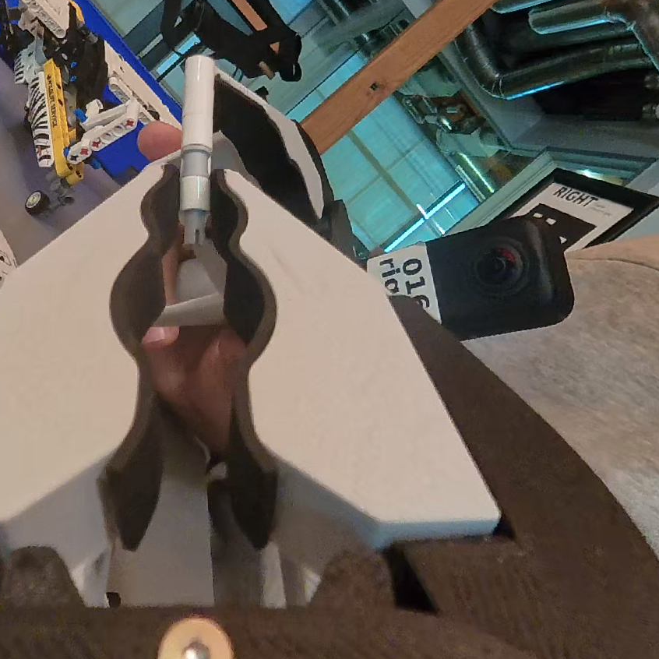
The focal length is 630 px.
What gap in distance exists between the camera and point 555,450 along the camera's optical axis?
0.08m

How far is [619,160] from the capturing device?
147.24 inches

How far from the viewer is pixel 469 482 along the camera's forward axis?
76 mm

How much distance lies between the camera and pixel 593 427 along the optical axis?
0.956 ft

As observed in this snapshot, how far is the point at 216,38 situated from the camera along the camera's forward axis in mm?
2126

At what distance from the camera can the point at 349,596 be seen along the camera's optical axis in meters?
0.06

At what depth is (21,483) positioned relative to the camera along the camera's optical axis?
0.07 metres

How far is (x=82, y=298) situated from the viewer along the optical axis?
88mm

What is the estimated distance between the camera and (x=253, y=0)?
5.780 ft

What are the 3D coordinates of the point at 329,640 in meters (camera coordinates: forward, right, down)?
(0.057, -0.001, 0.025)
